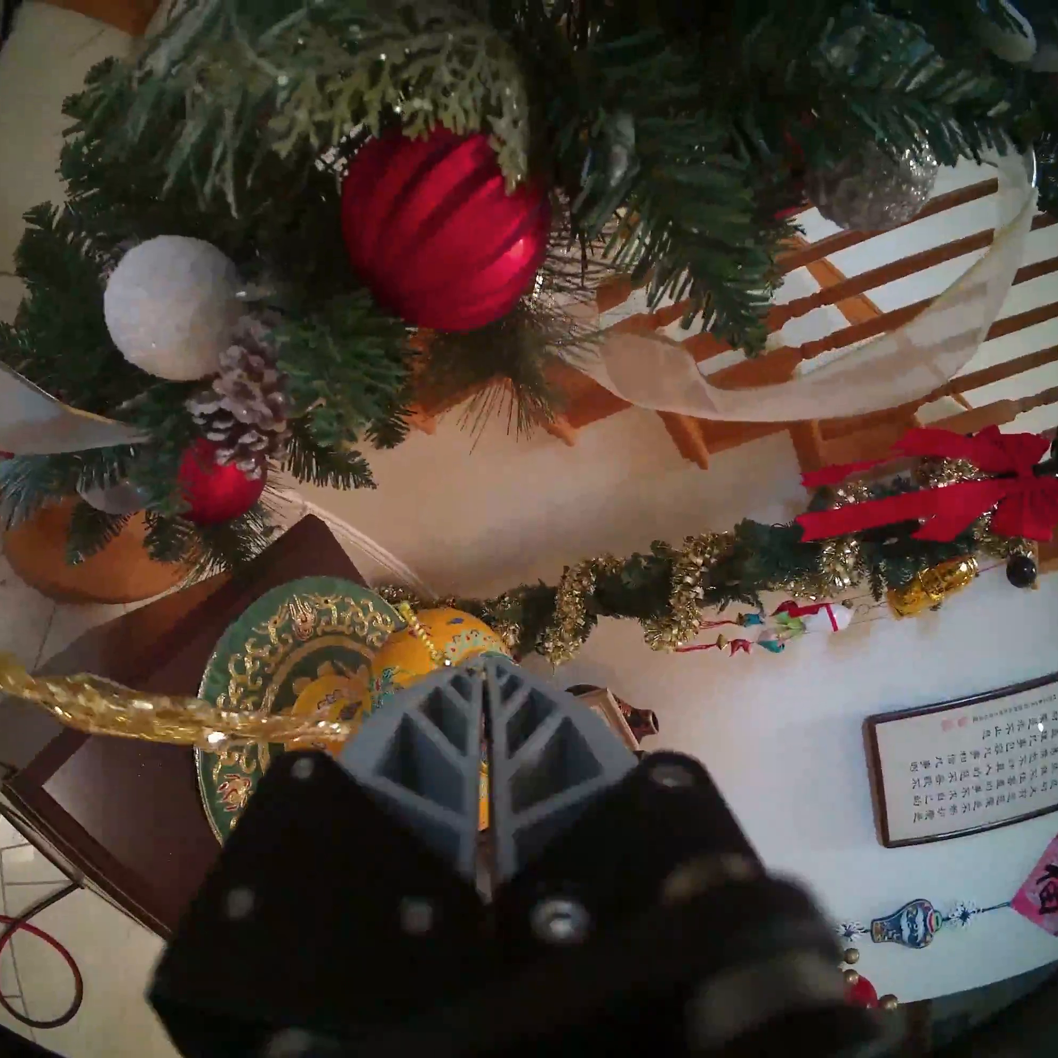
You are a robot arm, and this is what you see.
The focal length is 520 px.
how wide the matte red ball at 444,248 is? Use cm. 7.2
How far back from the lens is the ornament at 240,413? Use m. 0.214
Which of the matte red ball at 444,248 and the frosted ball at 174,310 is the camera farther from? frosted ball
